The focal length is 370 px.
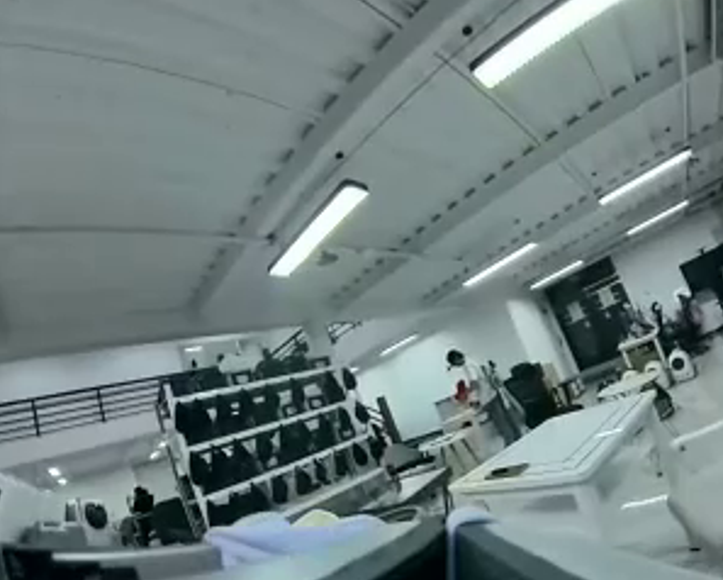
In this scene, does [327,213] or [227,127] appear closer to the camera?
[227,127]

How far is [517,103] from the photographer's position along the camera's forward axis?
253.4 cm

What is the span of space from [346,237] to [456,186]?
1221 millimetres

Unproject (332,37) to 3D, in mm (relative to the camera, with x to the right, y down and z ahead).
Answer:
(-199, -1301, 1769)

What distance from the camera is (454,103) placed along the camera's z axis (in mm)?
2432

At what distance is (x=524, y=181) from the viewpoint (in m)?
3.285

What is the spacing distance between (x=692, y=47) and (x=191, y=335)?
17.953ft

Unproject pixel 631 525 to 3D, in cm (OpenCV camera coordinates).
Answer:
(146.1, 131.4, 141.4)

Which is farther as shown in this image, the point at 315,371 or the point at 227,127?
the point at 315,371

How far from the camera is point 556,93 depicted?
2487mm

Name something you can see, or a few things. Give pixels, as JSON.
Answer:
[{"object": "cloth", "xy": [295, 539]}]

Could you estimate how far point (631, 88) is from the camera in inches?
96.69

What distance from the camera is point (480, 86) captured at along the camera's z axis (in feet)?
7.565

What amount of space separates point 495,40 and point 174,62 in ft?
5.790

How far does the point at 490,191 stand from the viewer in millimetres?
3520

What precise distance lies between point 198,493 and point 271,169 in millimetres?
2562

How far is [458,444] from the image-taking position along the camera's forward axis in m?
3.097

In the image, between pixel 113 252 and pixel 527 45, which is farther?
pixel 113 252
